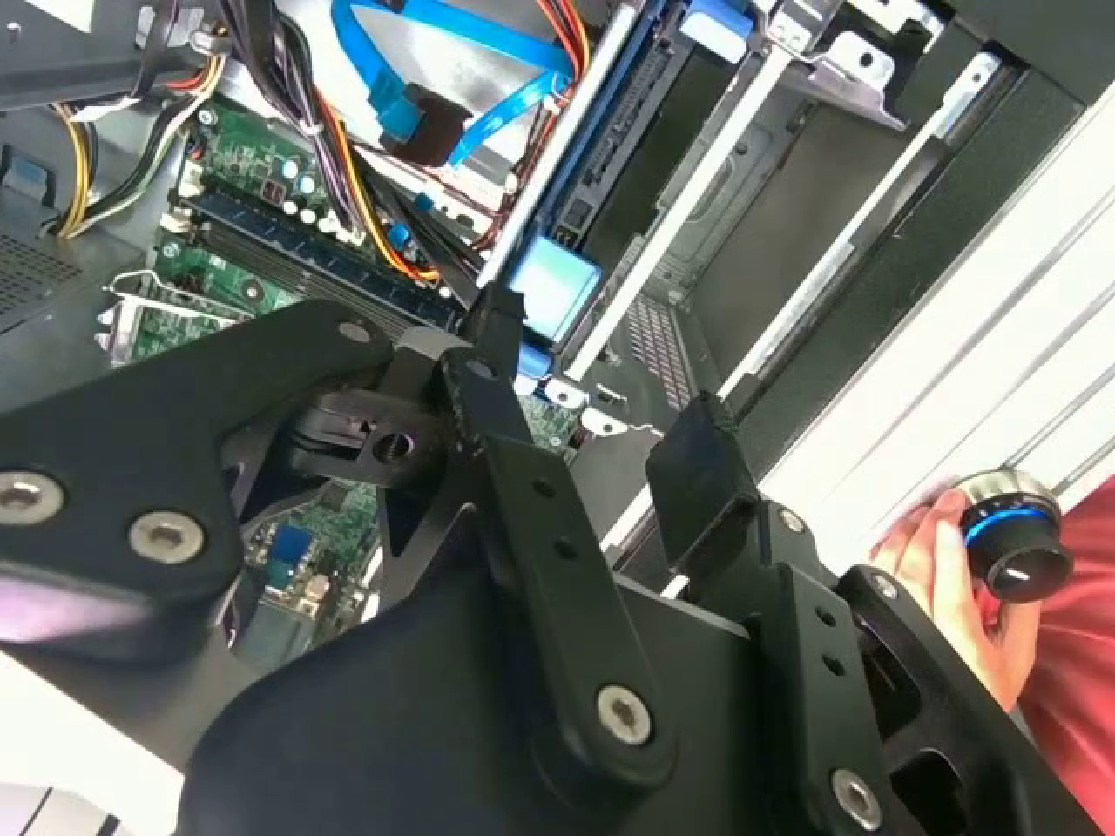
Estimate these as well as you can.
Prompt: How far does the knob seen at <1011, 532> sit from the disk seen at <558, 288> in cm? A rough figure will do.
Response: 33

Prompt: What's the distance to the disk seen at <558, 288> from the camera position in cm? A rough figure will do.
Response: 20

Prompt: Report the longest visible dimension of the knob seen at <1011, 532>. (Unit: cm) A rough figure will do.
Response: 8

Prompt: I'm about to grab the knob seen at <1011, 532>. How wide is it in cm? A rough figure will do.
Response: 5

